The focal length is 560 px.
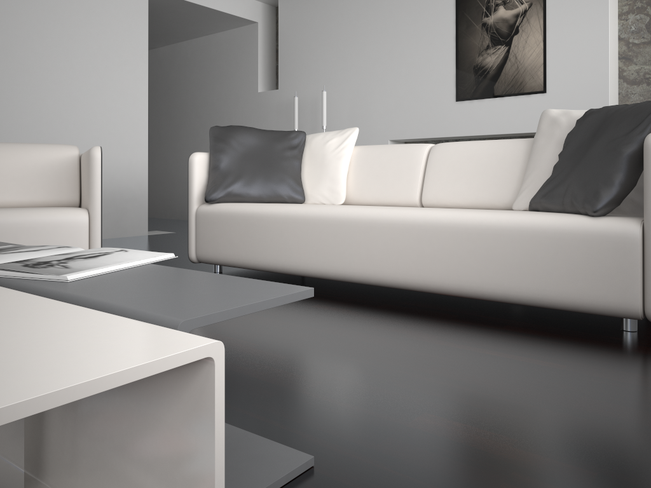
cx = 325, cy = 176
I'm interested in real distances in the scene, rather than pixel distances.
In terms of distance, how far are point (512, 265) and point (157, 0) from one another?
4657mm

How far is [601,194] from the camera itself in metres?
1.88

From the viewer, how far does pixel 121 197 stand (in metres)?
4.93

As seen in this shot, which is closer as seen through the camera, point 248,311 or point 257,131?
point 248,311

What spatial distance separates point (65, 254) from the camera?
51.8 inches

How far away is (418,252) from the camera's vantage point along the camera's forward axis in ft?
7.28

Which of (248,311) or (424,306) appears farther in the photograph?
(424,306)

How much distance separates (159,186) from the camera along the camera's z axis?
7.40m

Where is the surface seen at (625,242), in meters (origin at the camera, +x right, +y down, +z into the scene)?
(0.96, 0.21, 1.79)

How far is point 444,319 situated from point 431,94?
3.14 metres

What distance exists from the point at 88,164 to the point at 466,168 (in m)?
1.76

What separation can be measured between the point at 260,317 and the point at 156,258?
829mm

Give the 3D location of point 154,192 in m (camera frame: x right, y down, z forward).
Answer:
(-2.28, 0.21, 7.47)

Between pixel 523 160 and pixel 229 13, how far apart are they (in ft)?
13.7

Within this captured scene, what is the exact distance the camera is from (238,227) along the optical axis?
282 centimetres

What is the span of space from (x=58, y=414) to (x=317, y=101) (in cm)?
496

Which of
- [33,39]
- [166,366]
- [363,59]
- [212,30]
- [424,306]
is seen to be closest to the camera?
[166,366]

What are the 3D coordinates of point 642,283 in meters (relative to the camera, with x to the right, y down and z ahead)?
(1.01, 0.34, 1.78)

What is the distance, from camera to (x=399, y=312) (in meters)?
2.13

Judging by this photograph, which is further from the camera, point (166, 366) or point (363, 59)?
point (363, 59)

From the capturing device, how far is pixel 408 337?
1795 millimetres

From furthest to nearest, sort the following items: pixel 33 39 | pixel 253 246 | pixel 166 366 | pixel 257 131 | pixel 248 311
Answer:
pixel 33 39, pixel 257 131, pixel 253 246, pixel 248 311, pixel 166 366

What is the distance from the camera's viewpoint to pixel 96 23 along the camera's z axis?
4761 mm
